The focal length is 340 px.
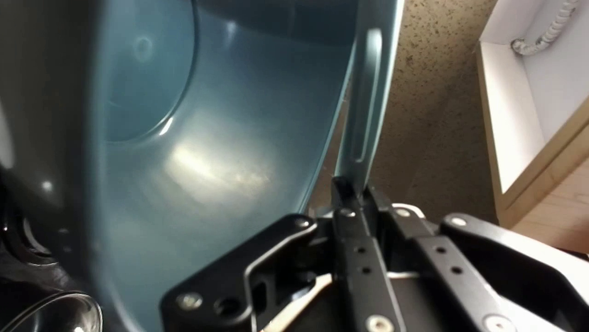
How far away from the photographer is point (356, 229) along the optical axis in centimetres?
11.5

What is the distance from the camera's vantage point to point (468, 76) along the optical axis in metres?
0.516

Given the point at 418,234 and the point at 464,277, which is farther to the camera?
the point at 418,234

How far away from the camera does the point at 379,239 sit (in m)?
0.146

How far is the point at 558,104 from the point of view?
0.359 metres

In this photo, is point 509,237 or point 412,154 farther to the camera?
point 412,154

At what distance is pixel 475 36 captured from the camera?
0.466 meters

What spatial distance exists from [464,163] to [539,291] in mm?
617

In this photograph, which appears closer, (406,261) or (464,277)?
(464,277)

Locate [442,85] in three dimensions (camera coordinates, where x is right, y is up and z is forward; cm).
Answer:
(23.2, 13.0, 53.7)

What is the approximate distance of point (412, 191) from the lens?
764 millimetres

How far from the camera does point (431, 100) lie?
0.565m

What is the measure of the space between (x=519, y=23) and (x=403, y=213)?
1.456 feet

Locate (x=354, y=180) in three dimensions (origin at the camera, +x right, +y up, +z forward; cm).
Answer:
(2.7, -0.7, 15.9)

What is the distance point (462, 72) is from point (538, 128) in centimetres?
16.5

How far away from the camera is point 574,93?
0.335 m

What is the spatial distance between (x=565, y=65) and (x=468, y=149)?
0.941 ft
